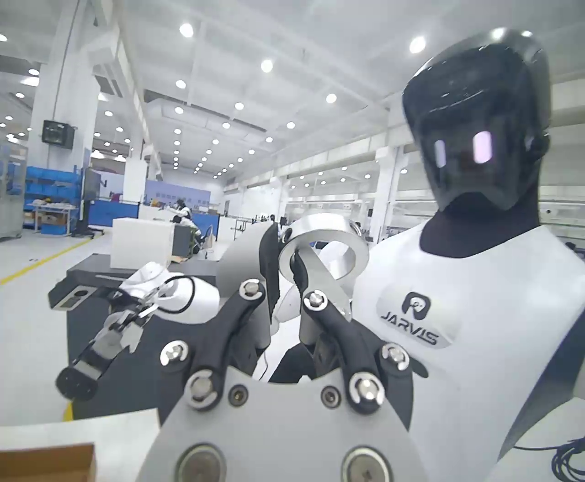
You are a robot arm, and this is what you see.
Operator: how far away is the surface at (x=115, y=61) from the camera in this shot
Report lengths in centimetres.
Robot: 406.4 centimetres.
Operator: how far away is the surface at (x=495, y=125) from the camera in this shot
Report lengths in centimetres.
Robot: 23.4 centimetres.
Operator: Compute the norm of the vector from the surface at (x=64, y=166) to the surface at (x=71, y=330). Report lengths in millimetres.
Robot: 5432 millimetres.
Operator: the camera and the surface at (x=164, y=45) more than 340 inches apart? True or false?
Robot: False.
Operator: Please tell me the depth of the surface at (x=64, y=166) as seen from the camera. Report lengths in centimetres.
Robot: 432.3 centimetres.
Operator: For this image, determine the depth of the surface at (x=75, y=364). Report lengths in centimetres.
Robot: 29.9 centimetres.
